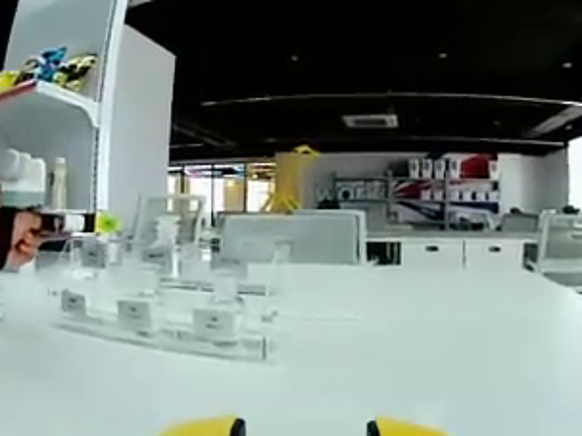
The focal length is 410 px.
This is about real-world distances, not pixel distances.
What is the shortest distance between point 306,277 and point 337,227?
349mm

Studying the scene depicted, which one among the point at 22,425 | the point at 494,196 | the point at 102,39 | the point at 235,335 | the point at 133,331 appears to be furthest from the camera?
the point at 494,196

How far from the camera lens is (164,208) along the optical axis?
2178mm

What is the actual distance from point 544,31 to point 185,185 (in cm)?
500.6

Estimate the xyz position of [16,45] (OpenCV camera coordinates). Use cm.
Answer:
(-125.6, -78.8, 140.7)

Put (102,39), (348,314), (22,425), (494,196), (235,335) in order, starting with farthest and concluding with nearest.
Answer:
(494,196), (102,39), (348,314), (235,335), (22,425)

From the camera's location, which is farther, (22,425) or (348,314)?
(348,314)

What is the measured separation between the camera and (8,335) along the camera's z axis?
1.447 ft

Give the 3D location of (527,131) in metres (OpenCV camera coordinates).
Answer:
(3.500, -1.313, 5.204)

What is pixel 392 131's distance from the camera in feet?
18.189

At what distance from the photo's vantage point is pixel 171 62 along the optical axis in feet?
12.531

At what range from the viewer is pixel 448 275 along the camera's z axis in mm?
1016

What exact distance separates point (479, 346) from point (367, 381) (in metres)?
0.177

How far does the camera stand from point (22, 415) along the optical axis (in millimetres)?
249

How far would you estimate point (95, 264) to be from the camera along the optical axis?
0.545 meters

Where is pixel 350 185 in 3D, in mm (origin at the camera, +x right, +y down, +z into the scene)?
(846, -467, 5714)

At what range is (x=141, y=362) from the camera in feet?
1.338

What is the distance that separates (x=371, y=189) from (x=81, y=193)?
188.58 inches

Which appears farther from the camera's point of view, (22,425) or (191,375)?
(191,375)

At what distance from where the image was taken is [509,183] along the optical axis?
5.288 metres

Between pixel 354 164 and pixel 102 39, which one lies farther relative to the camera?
pixel 354 164

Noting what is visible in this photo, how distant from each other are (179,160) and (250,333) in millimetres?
5615

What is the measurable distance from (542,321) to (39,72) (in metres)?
1.417
